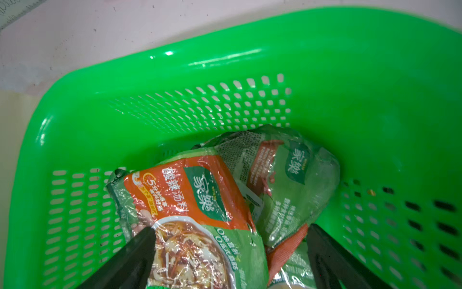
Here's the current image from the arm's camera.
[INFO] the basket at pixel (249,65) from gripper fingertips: 0.086 m
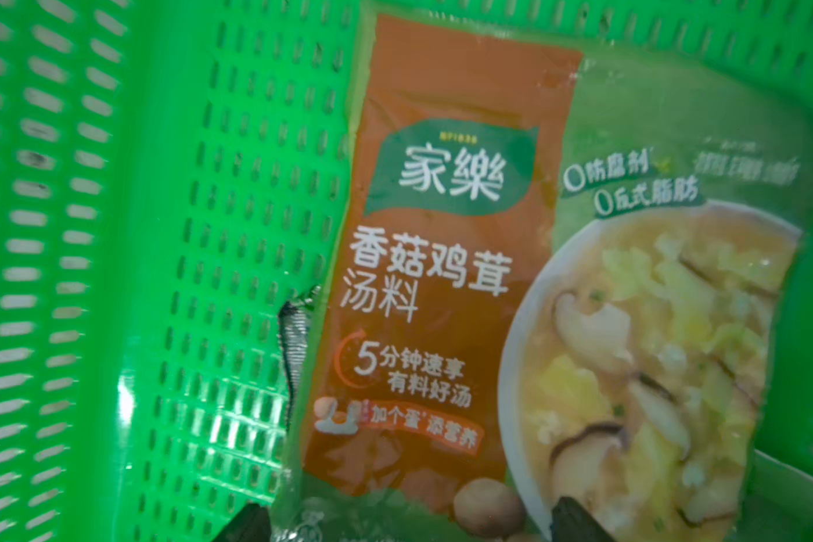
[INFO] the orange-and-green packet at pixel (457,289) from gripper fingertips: 0.057 m
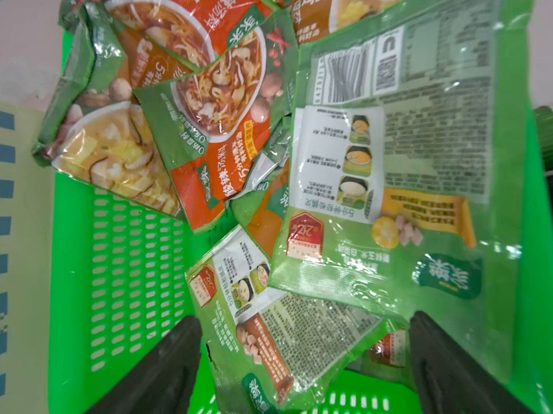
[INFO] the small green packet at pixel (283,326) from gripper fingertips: 0.081 m
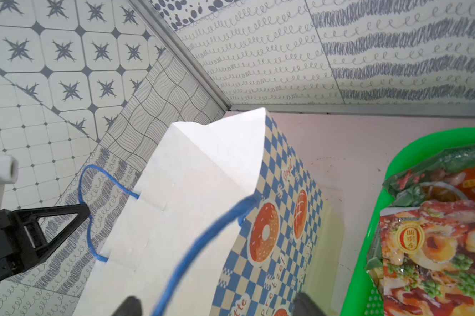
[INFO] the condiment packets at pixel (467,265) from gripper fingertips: 0.245 m
